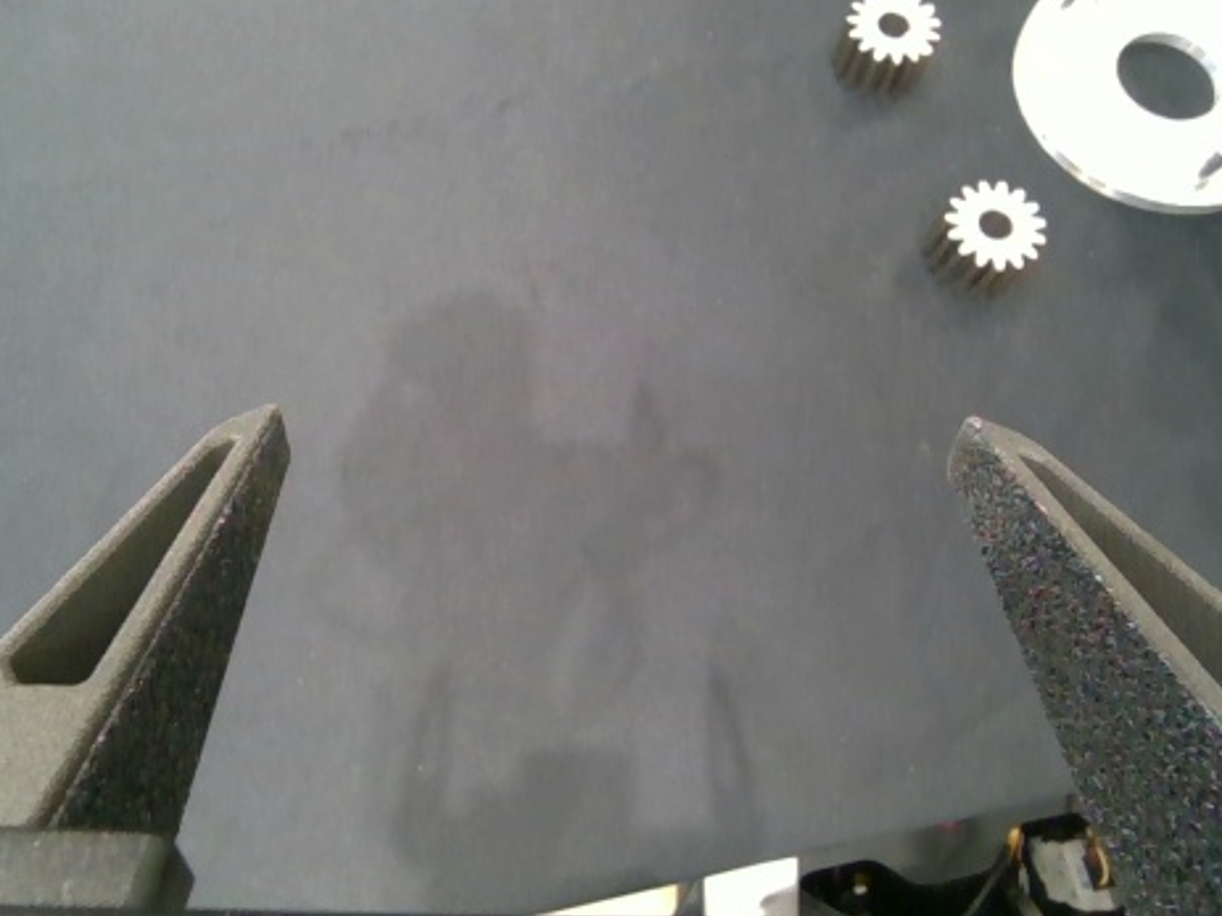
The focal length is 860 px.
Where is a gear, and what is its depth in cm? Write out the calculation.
Pixel: (985, 238)
Edges: (950, 203), (1017, 270)
Size in pixels = sqrt((1017 - 950)**2 + (270 - 203)**2) = 95 px
Physical size ~ 4.0 cm
Distance = focal length * physical size / size in pixels = 860 * 4.0 / 95 = 36.2 cm
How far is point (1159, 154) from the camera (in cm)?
38.9
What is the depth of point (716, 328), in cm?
37.4
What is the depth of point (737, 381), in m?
0.368
